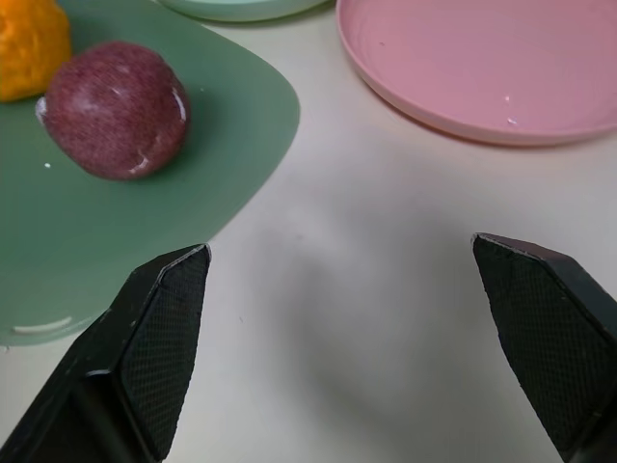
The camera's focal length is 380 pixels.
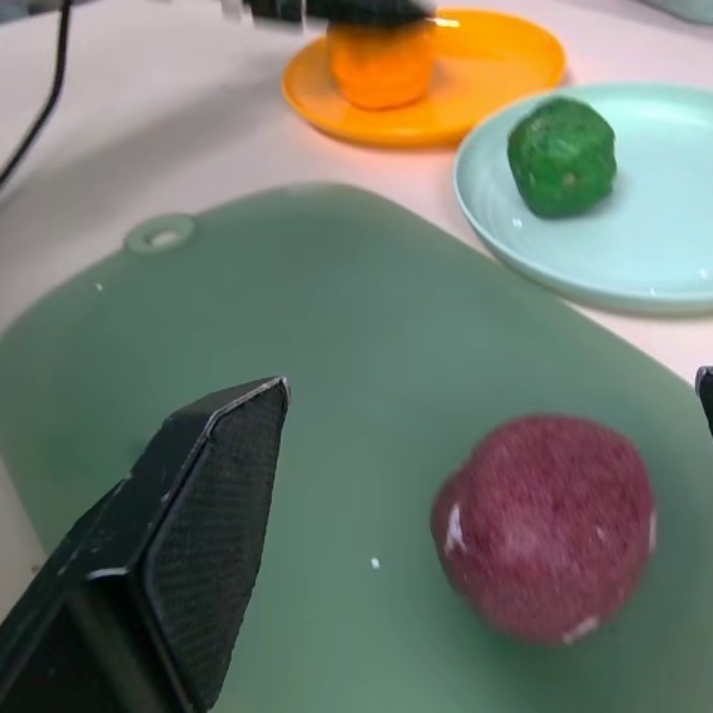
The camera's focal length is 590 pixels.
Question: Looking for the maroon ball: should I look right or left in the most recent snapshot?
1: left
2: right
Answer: 2

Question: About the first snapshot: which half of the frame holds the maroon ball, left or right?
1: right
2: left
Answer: 2

